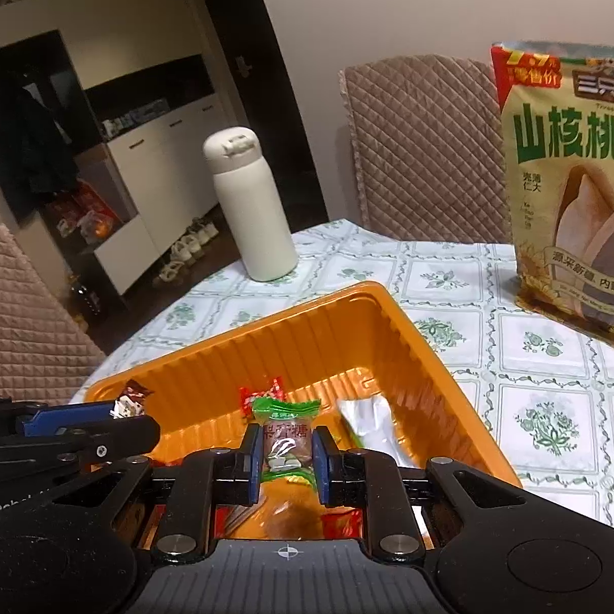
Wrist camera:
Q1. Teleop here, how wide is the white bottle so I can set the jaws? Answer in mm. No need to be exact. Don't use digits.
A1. Sixty-six millimetres.

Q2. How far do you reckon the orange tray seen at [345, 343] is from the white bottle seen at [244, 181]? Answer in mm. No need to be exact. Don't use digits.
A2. Two hundred ten millimetres.

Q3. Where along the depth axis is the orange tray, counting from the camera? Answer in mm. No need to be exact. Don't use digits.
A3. Three hundred twelve millimetres.

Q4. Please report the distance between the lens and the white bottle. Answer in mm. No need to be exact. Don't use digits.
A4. Three hundred eighty millimetres.

